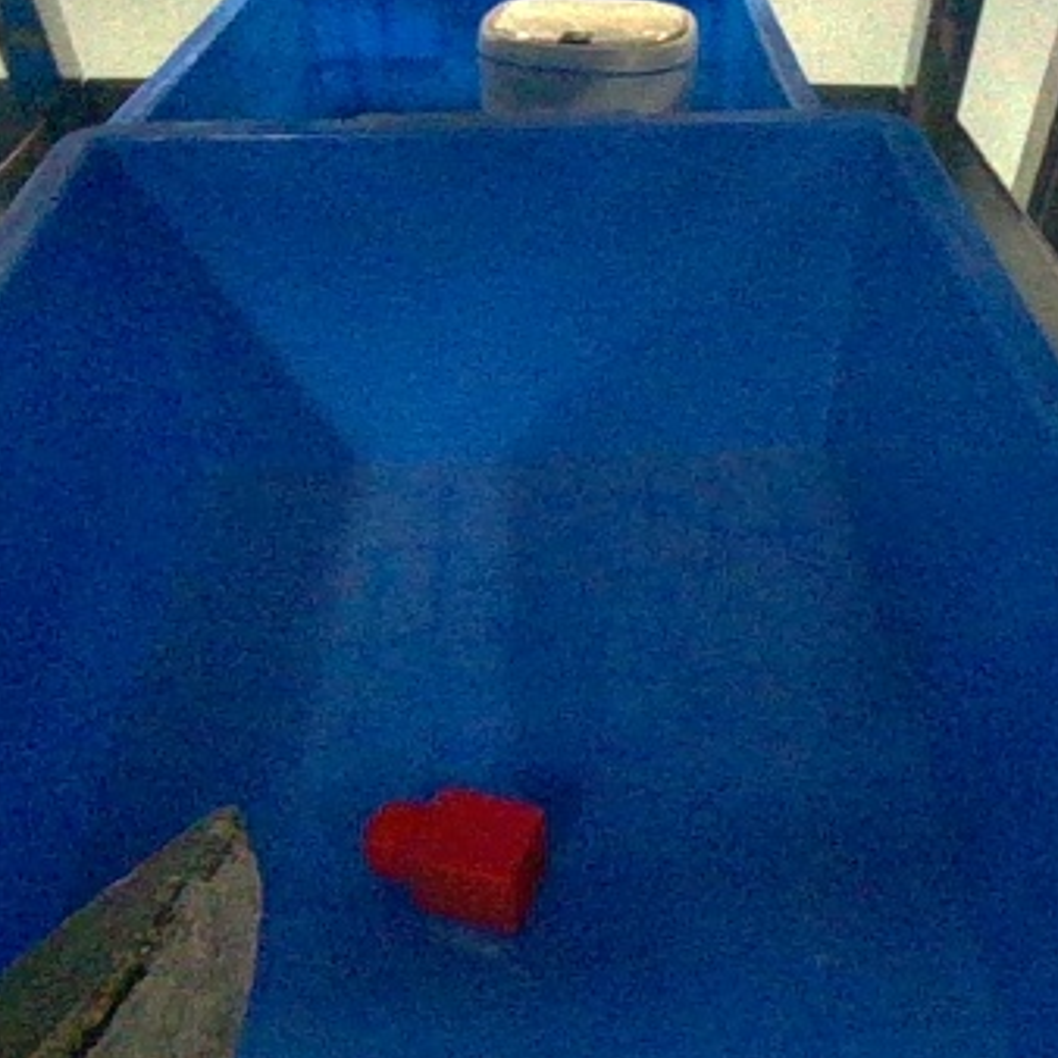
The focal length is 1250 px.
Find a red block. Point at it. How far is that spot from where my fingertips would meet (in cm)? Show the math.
Where the fingertips would meet: at (779, 856), depth ≈ 10.1 cm
Red block: at (467, 849), depth ≈ 41.1 cm
Ahead = object depth - fingertip depth = 41.1 - 10.1 = 31.0 cm
Right of the fingertips ≈ -7.5 cm
Down from the fingertips ≈ 6.8 cm
Straight-line distance = √(ahead² + right² + down²) = √(31.0² + (-7.5)² + 6.8²) = 32.6 cm
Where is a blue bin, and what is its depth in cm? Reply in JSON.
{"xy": [640, 480], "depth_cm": 62.5}
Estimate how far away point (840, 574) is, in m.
0.58
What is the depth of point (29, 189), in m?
0.48
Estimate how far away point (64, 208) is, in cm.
47.3
